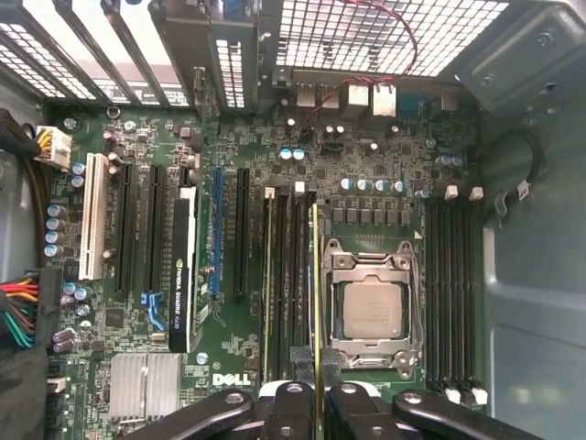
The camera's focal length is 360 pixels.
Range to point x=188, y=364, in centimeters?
about 25.4cm

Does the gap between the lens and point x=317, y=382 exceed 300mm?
no

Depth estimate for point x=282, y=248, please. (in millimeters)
about 264mm

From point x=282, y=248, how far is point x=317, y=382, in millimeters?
about 138mm

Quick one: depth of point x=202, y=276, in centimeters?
about 20.6cm

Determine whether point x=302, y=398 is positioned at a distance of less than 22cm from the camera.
yes

